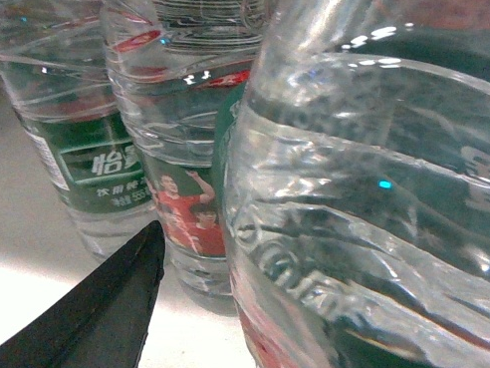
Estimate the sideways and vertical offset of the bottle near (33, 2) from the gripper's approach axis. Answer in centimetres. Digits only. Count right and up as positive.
(-10, 4)
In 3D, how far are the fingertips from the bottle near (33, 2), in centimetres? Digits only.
13
